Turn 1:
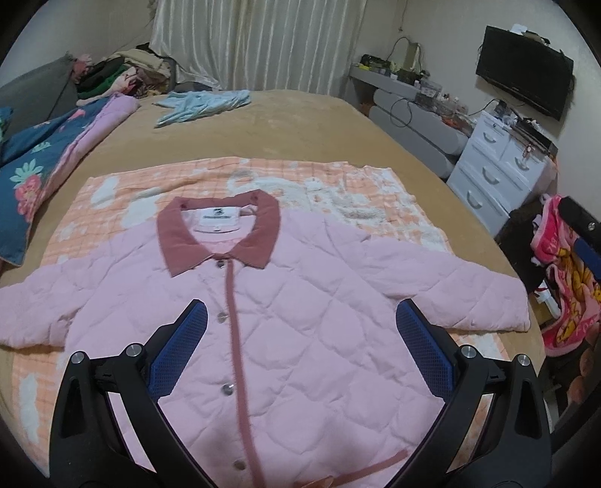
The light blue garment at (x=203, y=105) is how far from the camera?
approximately 0.844 m
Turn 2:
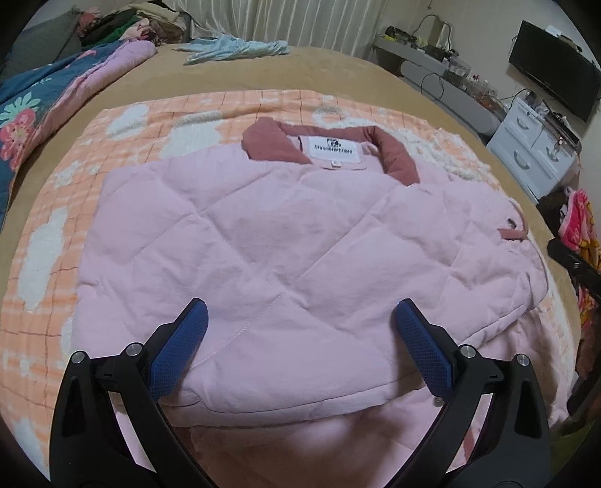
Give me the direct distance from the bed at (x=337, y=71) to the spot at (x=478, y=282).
approximately 0.891 m
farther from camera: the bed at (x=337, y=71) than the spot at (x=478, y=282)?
yes
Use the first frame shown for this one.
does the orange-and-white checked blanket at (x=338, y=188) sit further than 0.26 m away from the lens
yes
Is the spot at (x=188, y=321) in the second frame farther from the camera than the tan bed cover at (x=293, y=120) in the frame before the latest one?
no
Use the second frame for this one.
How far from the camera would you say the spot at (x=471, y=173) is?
approximately 0.402 m
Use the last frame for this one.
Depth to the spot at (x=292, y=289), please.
approximately 0.115 m
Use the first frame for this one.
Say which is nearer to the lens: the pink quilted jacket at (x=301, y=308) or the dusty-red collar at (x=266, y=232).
the pink quilted jacket
